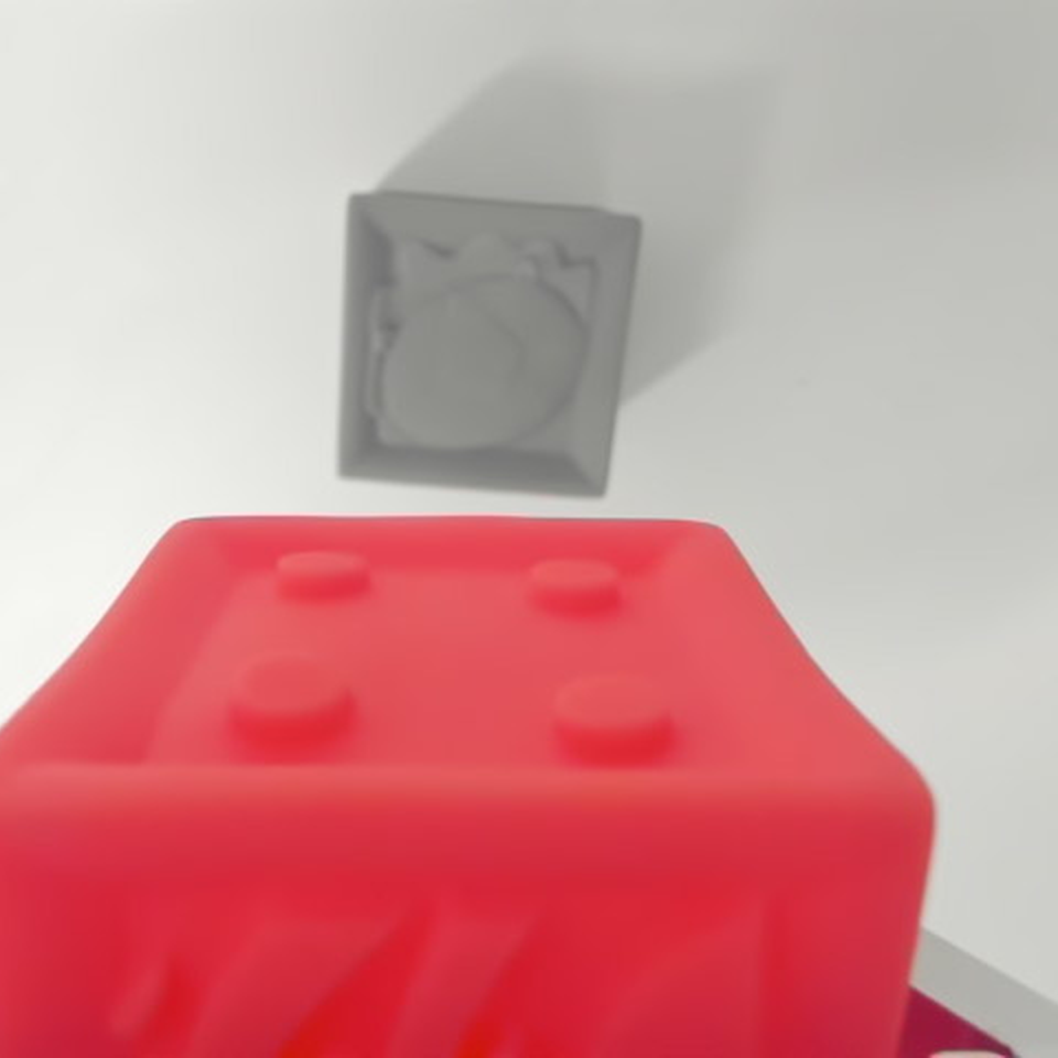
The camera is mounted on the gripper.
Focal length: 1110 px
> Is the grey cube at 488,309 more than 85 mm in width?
no
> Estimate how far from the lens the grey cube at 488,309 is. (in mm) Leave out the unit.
209
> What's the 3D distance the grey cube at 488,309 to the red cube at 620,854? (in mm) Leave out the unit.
155
